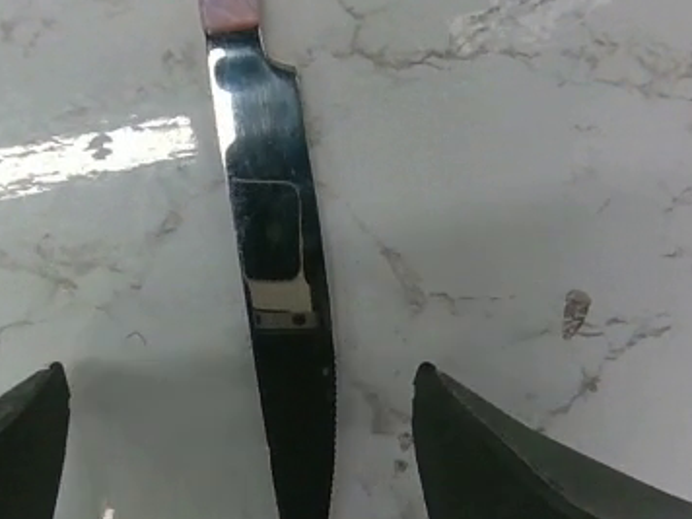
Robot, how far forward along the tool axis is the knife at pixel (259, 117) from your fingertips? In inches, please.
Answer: 1.8 in
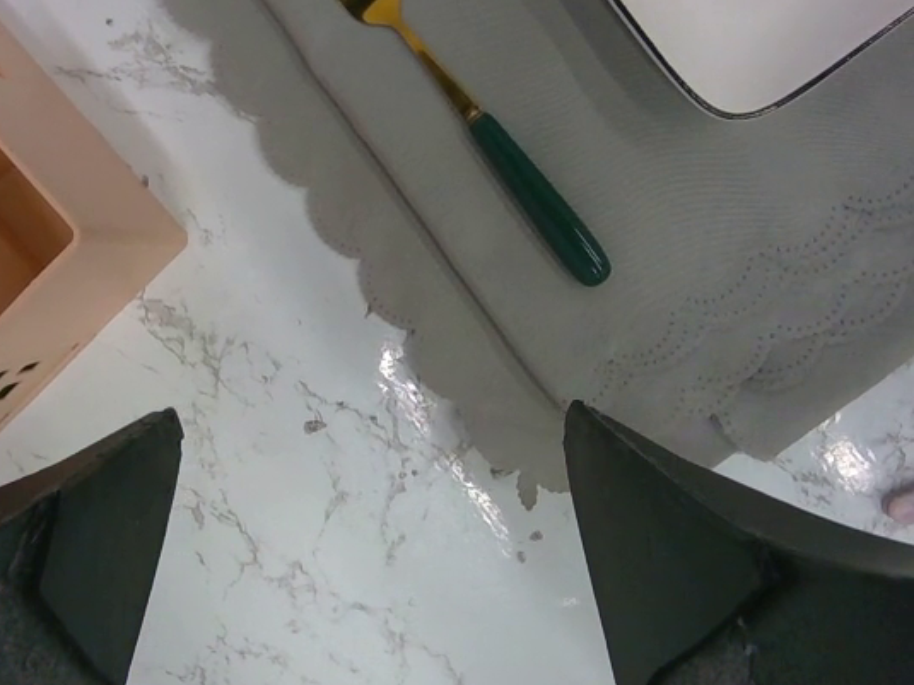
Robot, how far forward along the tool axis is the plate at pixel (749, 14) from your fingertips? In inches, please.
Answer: 6.4 in
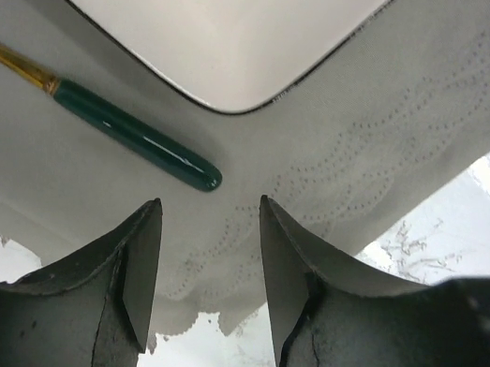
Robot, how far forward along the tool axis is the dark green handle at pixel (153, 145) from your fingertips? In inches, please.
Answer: 1.0 in
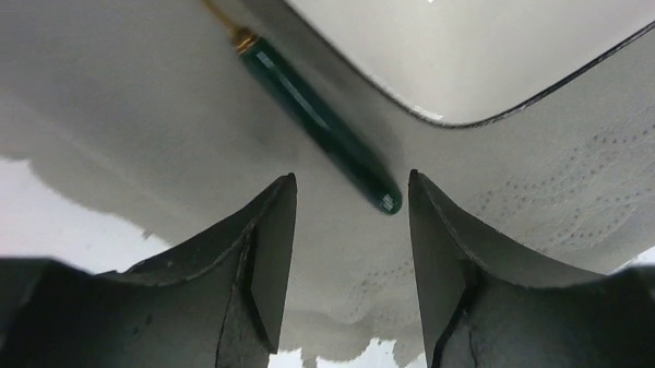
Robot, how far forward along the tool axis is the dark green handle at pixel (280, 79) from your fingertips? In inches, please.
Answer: 0.7 in
